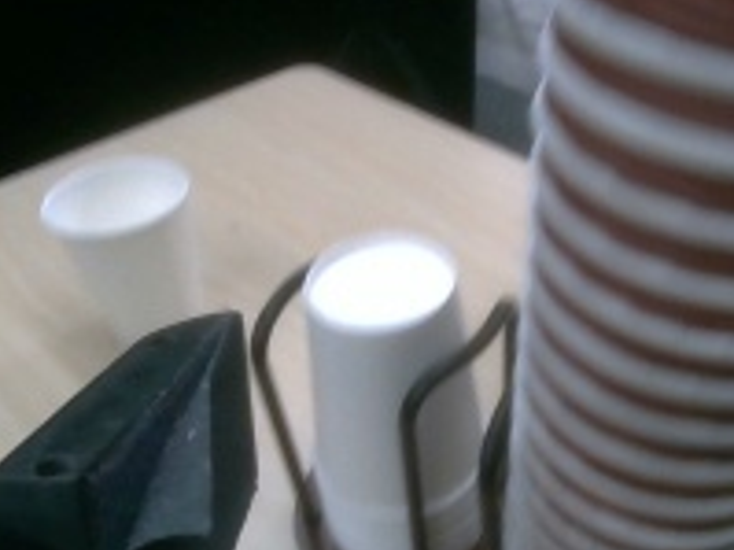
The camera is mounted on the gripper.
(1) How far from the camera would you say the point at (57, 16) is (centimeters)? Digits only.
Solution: 108.1
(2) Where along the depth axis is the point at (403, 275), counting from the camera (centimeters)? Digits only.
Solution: 28.8
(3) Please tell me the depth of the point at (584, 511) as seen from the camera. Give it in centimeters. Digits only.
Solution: 19.8
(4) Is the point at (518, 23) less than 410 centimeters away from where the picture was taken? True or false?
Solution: true
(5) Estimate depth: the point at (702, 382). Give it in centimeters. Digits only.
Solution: 16.0
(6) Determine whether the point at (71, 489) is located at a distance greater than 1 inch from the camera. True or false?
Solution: true
